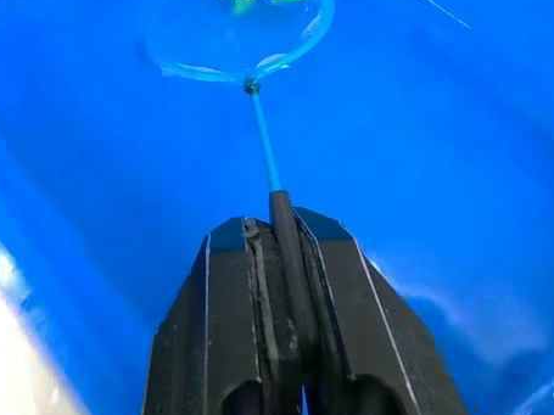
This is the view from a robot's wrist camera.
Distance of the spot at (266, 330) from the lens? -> 0.063 metres
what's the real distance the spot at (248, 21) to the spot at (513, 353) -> 0.147 metres
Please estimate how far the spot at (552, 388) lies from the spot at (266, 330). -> 0.129 metres
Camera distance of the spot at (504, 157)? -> 0.183 metres
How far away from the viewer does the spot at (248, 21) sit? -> 0.180 metres
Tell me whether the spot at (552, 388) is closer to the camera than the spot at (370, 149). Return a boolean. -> true
